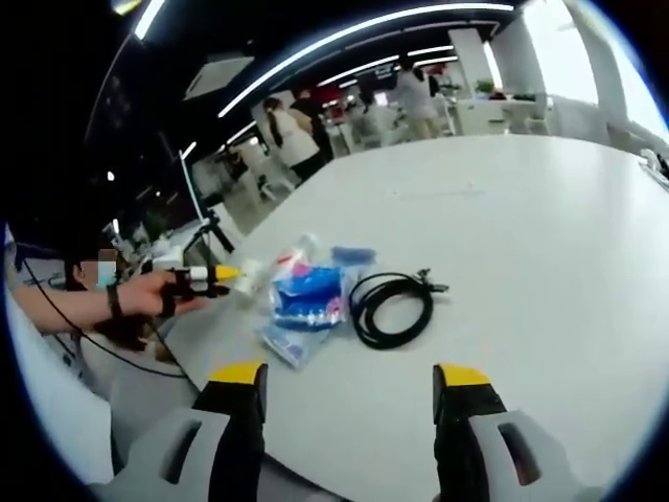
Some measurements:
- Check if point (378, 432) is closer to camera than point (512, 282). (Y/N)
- Y
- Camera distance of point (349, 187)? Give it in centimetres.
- approximately 69.5 centimetres
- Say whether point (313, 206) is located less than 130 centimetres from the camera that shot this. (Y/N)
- Y
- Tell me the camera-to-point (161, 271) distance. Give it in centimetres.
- approximately 30.0 centimetres
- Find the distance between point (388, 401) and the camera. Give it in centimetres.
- approximately 19.6 centimetres
